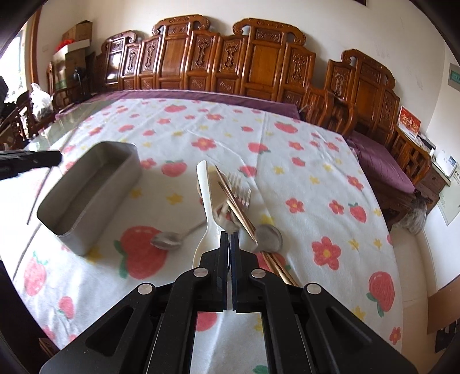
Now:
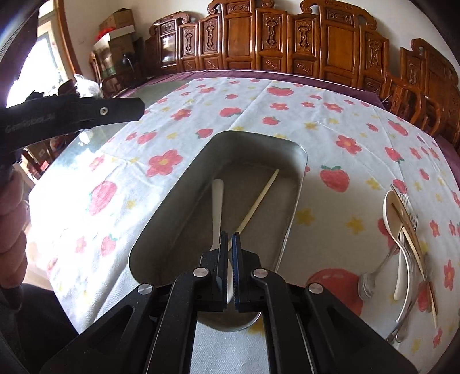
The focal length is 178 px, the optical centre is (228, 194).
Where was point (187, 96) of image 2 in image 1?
[106, 116]
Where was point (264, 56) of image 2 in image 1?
[192, 76]
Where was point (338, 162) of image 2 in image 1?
[183, 157]
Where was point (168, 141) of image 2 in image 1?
[80, 152]
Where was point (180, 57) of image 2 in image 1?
[122, 76]
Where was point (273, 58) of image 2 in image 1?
[199, 78]
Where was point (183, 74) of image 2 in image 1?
[121, 92]
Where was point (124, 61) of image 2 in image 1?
[74, 76]
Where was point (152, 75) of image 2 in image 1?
[96, 92]
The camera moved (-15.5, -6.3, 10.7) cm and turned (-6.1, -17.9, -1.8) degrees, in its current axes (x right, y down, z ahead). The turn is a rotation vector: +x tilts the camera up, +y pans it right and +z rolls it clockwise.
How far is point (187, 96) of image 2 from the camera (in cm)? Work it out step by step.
Same point in image 1: (106, 116)
Lens distortion: too large to triangulate
Depth ~ 48.5 cm
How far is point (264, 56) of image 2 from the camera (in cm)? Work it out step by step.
Same point in image 1: (192, 76)
Lens distortion: too large to triangulate
Depth ~ 91.6 cm
